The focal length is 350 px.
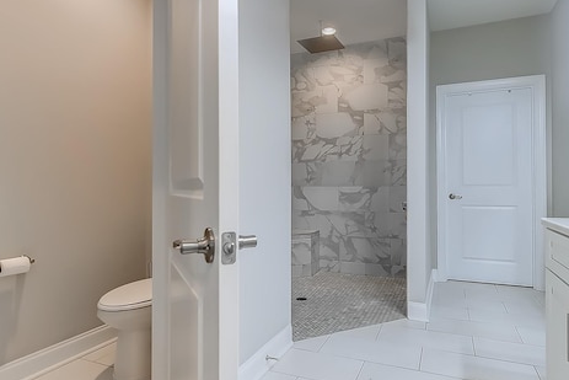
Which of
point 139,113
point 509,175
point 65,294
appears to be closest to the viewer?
point 65,294

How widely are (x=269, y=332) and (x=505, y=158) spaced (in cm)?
292

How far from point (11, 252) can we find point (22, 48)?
1.10 m

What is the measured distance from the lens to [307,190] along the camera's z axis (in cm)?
438

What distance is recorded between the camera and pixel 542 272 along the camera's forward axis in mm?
3297

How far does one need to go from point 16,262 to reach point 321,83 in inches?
135

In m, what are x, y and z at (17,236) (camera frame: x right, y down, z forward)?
(-1.42, 0.24, 1.93)

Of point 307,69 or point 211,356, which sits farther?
point 307,69

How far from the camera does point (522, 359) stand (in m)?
2.05

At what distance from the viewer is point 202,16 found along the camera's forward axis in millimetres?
781

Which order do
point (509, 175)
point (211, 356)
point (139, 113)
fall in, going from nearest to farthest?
point (211, 356) → point (139, 113) → point (509, 175)

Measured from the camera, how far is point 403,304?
3.03 metres

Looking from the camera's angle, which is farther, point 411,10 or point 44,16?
point 411,10

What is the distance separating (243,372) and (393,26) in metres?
3.44

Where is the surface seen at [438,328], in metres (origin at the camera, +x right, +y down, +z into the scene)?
(1.10, 0.98, 2.51)

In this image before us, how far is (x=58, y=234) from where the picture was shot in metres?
2.11

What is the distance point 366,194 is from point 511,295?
1.70 metres

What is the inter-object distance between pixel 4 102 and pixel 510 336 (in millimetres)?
3364

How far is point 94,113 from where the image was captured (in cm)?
227

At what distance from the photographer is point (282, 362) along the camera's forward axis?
208cm

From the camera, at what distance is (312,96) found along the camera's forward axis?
4.28 meters

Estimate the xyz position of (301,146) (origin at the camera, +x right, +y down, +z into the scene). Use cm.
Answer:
(22, -55, 439)

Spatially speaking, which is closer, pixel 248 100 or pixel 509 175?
pixel 248 100
